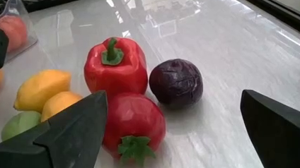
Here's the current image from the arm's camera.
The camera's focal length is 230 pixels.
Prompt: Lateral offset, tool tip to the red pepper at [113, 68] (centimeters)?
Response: Left by 5.7 cm

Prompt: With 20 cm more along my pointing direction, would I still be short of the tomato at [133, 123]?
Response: No

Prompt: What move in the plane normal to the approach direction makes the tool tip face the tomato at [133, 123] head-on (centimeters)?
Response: Left by 3.0 cm, down by 6.8 cm

